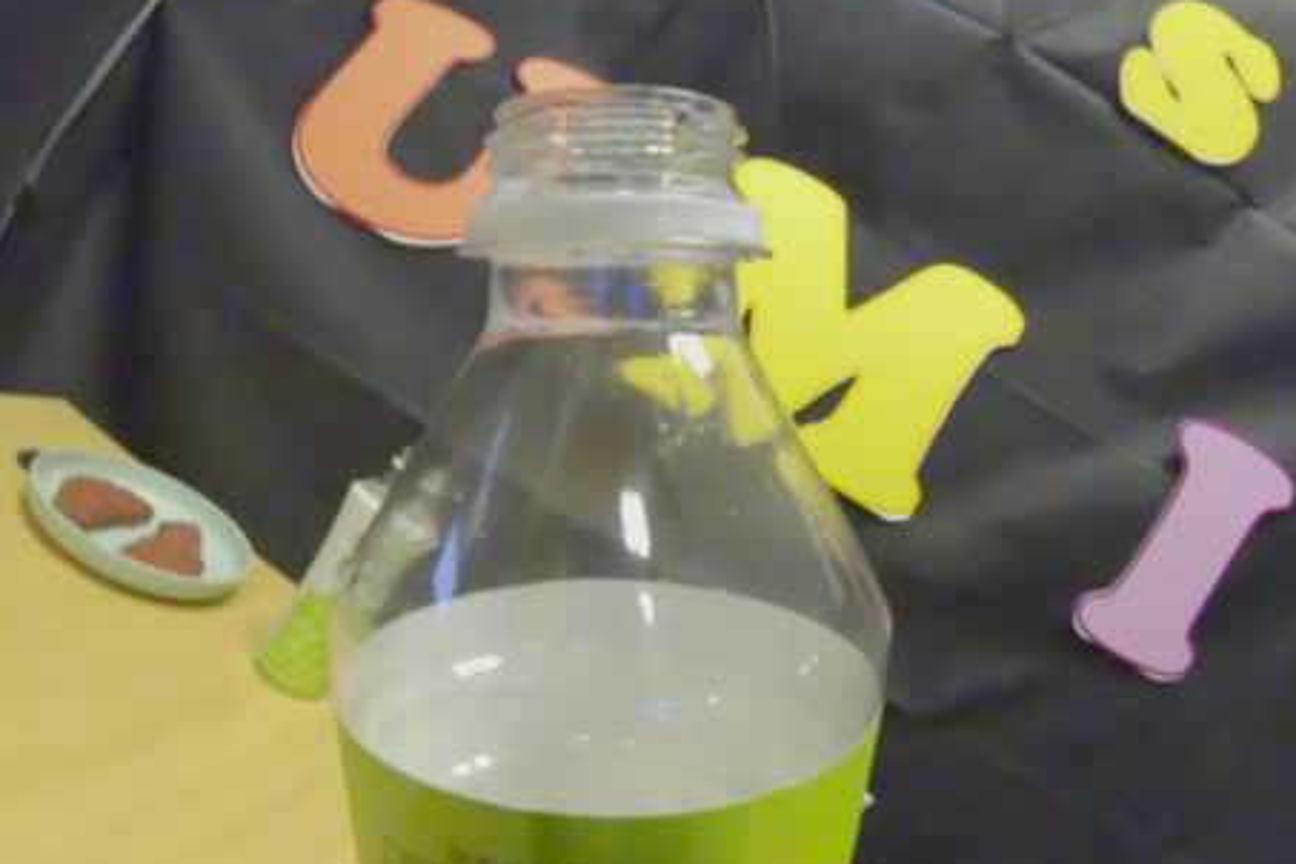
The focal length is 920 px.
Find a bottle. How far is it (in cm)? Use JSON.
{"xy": [607, 630], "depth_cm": 9.2}
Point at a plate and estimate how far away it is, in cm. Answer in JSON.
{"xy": [61, 467], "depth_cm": 67.0}
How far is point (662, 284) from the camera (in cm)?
10.3
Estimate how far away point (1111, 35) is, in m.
0.759
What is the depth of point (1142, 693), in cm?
75.4
